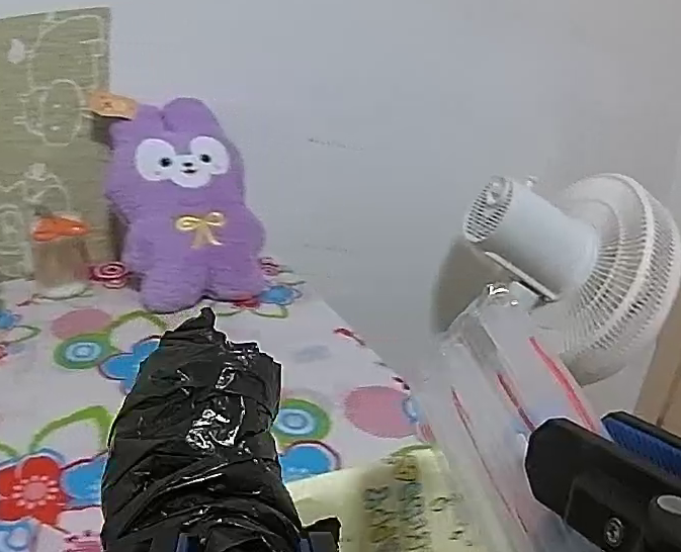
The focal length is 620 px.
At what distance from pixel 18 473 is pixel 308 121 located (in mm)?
512

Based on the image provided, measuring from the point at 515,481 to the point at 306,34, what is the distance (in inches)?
24.81

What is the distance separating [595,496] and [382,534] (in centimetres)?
16.1

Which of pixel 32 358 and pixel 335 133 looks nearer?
pixel 32 358

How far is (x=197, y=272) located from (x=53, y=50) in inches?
10.93

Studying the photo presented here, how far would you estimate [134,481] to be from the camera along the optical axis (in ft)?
0.414

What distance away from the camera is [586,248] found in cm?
73.5

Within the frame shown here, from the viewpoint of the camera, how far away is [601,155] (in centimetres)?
97.2

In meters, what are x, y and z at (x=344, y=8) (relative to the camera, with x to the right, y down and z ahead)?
(0.015, -0.314, 0.685)

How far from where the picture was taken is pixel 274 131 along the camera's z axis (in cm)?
70.4

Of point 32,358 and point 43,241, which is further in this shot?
point 43,241

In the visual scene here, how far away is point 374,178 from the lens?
79.1 cm

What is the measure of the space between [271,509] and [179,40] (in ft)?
1.962

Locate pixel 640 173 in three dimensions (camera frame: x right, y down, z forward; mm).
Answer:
(547, -204, 1038)

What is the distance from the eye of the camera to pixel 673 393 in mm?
1172

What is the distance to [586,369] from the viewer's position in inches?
28.17

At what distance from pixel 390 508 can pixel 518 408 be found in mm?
115

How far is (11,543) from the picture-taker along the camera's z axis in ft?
0.947

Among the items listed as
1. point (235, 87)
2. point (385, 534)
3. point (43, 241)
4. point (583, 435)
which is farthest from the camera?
point (235, 87)

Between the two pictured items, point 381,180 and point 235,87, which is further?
point 381,180

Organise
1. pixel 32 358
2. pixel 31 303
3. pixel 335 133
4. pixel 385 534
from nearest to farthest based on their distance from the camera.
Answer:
1. pixel 385 534
2. pixel 32 358
3. pixel 31 303
4. pixel 335 133

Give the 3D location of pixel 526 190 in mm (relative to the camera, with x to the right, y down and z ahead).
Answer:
(221, -106, 714)

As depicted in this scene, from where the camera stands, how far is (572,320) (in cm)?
72.6
